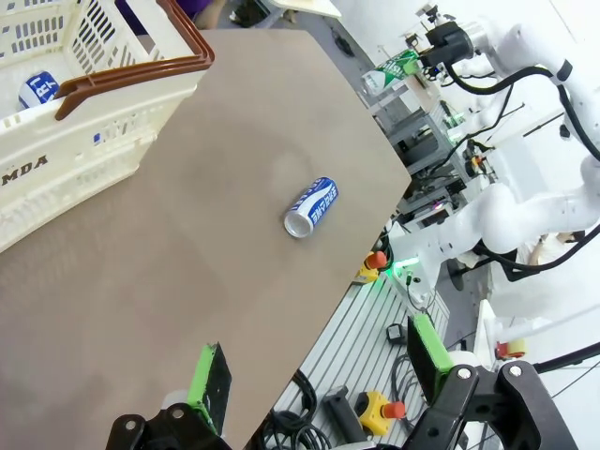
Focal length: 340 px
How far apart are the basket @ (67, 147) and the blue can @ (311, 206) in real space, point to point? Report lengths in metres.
roughly 0.382 metres
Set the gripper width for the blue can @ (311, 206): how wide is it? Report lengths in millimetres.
roughly 46 millimetres
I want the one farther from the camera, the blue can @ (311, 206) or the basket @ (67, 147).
the blue can
